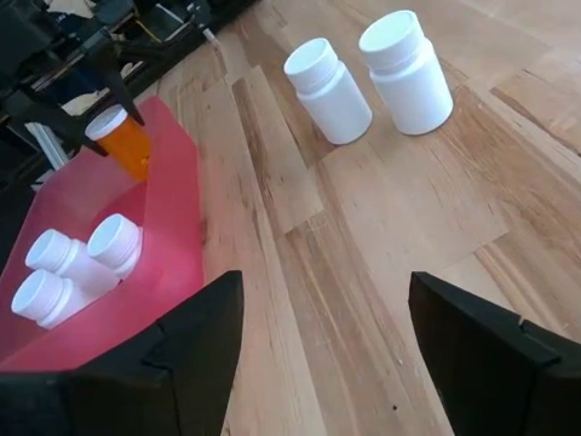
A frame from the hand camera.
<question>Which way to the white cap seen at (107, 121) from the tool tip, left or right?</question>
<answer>left</answer>
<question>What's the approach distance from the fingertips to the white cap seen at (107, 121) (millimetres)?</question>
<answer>around 276 mm</answer>
